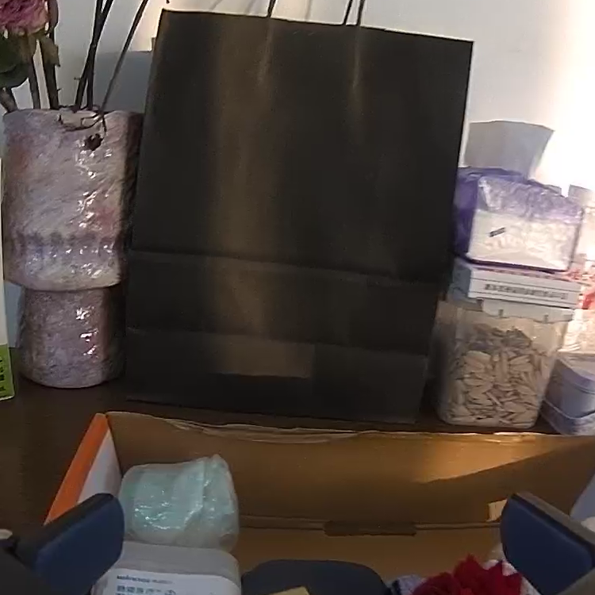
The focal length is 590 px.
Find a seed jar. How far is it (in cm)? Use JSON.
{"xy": [497, 371], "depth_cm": 49.4}
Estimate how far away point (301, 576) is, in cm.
25.3
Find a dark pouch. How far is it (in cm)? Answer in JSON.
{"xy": [318, 585], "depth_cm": 24.5}
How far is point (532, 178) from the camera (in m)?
0.434
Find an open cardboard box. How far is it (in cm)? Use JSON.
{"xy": [397, 458], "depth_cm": 33.9}
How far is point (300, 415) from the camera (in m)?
0.501
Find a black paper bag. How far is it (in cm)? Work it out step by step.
Location: (294, 220)
Opposite edges: (134, 202), (452, 233)
Size in pixels = √((452 - 134)² + (233 - 202)²) = 320 px
Real size ≈ 25.3 cm
Distance = focal length · real size / size in pixels = 590 · 25.3 / 320 = 46.6 cm
